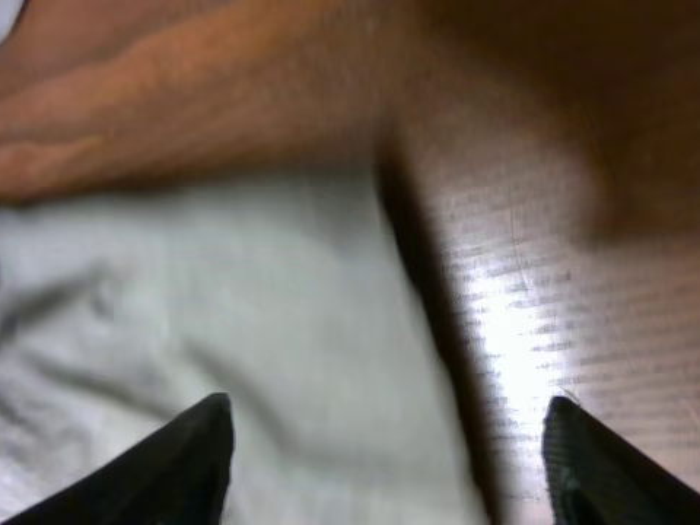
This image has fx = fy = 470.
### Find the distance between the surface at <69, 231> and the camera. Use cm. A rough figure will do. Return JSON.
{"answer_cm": 20}

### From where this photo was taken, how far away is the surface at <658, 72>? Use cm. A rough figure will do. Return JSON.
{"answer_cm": 10}

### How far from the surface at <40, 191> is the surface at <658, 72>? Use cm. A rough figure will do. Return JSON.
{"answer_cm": 21}

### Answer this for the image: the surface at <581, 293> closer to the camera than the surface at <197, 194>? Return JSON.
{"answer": true}

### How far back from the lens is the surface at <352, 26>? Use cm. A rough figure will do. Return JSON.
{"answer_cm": 12}

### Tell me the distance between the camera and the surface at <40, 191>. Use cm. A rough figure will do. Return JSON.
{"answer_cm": 19}

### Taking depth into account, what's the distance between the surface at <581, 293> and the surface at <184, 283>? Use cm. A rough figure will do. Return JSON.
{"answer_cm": 14}

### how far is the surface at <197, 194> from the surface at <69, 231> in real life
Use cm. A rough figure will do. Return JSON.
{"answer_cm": 7}

